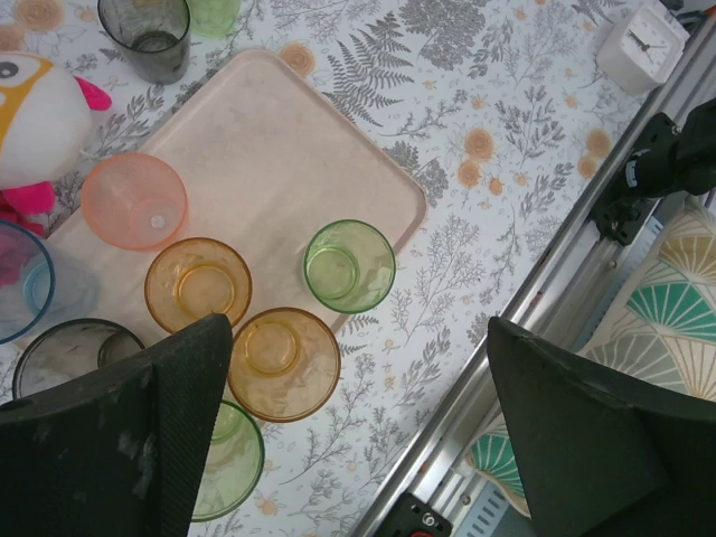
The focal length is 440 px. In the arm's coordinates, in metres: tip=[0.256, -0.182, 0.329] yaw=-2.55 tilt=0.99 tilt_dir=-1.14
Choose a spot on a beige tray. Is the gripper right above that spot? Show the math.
Beige tray: at (272, 165)
Going straight down, the gripper lands at: (299, 319)
Error right in the image ~ -0.020 m
Error up in the image ~ 0.163 m
Image right, in the arm's axes = (cos(yaw), sin(yaw)) = (cos(-2.55), sin(-2.55)) = (-0.830, -0.558)
Image up, in the arm's axes = (-sin(yaw), cos(yaw)) = (0.558, -0.830)
Move = error right * image right + error up * image up = -0.020 * (-0.830, -0.558) + 0.163 * (0.558, -0.830) = (0.108, -0.124) m
Goal = tip + move = (0.256, -0.182) + (0.108, -0.124) = (0.364, -0.306) m
Length of the move = sqrt(0.108**2 + (-0.124)**2) = 0.164 m
Lined up (within 0.02 m)? 0.164 >= 0.02, so no
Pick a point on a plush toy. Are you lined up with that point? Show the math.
Plush toy: at (46, 103)
Going straight down, the gripper lands at: (299, 319)
Error right in the image ~ -0.205 m
Error up in the image ~ 0.174 m
Image right, in the arm's axes = (cos(yaw), sin(yaw)) = (cos(-2.55), sin(-2.55)) = (-0.830, -0.558)
Image up, in the arm's axes = (-sin(yaw), cos(yaw)) = (0.558, -0.830)
Move = error right * image right + error up * image up = -0.205 * (-0.830, -0.558) + 0.174 * (0.558, -0.830) = (0.267, -0.030) m
Goal = tip + move = (0.256, -0.182) + (0.267, -0.030) = (0.523, -0.212) m
Length of the move = sqrt(0.267**2 + (-0.030)**2) = 0.269 m
Lined up (within 0.02 m)? 0.269 >= 0.02, so no
